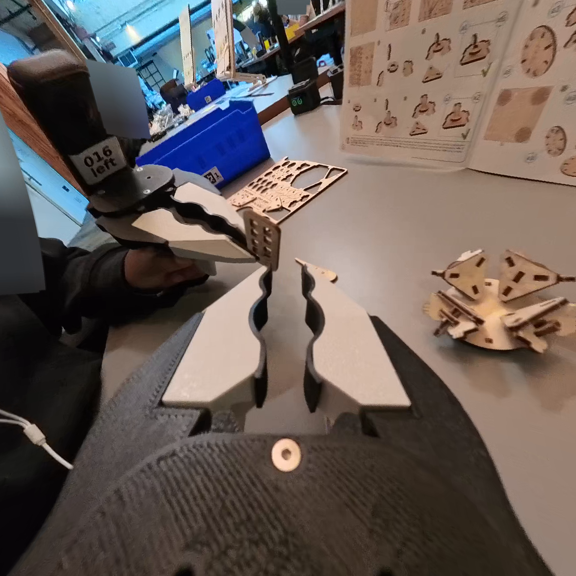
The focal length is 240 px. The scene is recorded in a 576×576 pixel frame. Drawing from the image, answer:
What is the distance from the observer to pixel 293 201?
1.156 feet

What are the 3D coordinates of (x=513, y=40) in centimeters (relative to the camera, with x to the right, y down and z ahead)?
(17.8, -19.5, 19.1)

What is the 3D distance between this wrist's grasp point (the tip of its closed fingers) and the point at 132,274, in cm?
21.3

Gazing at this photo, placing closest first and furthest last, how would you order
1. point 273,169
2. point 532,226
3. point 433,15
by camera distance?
point 532,226, point 433,15, point 273,169

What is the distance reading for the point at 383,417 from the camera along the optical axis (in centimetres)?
6.1

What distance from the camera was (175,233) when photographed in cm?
18.1

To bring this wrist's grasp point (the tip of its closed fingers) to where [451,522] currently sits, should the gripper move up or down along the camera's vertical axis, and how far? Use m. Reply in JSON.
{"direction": "down", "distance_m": 0.055}

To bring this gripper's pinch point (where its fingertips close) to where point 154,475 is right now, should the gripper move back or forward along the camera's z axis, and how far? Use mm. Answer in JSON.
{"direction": "back", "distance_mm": 106}

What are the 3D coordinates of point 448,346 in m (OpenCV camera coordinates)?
(0.103, 0.037, 0.155)

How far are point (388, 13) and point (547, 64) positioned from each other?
15.9 cm

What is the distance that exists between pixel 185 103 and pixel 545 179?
275.2 centimetres

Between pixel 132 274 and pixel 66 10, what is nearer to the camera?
pixel 132 274

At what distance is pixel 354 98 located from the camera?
0.318 meters

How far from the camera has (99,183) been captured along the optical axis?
8.35 inches

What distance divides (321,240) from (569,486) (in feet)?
0.766

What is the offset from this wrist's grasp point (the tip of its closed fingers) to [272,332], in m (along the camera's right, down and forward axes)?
(-0.014, 0.055, 0.065)

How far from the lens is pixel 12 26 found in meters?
4.163

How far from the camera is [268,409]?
0.175 meters

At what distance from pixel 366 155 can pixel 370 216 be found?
0.149m

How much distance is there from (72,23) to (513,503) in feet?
24.693

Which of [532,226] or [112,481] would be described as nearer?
[112,481]

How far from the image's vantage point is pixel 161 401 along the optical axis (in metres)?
0.064

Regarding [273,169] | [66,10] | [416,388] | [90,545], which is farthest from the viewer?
[66,10]

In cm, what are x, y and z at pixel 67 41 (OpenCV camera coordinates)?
(-369.1, -412.2, 403.7)

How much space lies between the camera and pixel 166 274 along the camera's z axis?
0.258 m

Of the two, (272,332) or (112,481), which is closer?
(112,481)

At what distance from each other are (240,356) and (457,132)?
30.8cm
